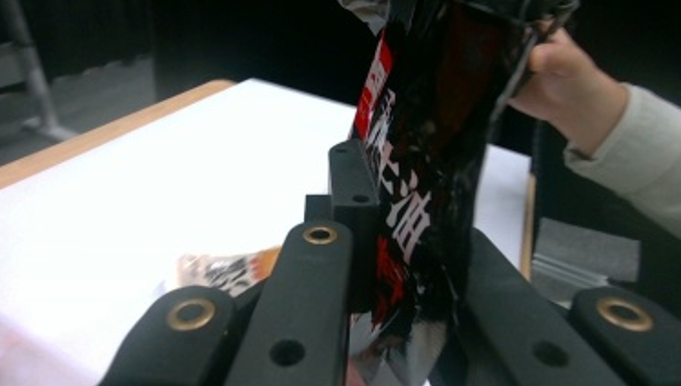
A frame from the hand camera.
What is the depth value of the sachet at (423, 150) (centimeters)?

Approx. 7.4cm

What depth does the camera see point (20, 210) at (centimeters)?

Approx. 38.2cm

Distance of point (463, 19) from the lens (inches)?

Approx. 2.4in

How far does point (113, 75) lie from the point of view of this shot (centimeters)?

Approx. 229.4cm

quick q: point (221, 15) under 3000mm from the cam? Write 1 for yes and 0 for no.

1

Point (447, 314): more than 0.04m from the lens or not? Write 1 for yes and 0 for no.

1

